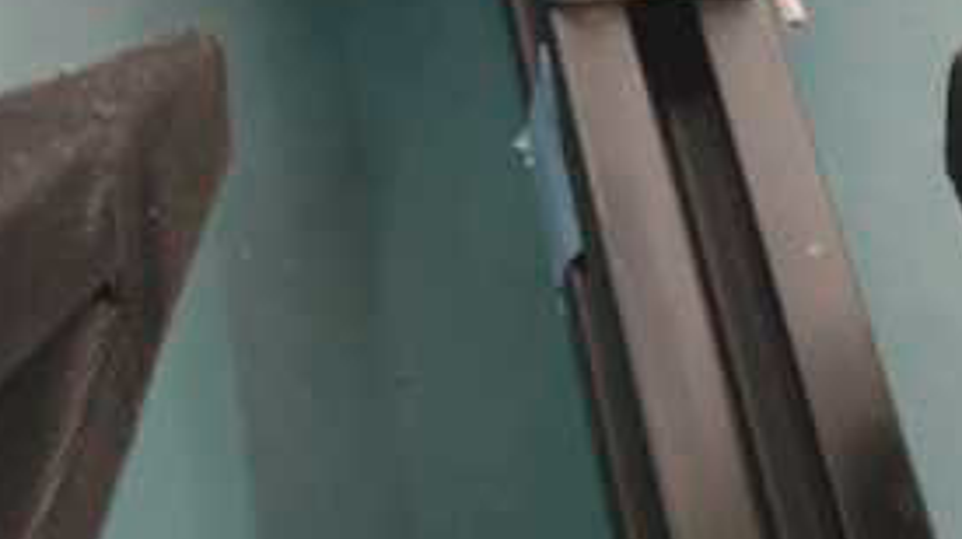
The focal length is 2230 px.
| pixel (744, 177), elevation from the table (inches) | 1.4 |
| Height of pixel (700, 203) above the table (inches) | 1.3 |
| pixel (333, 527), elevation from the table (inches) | 0.0 |
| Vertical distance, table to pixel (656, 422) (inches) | 1.4 |
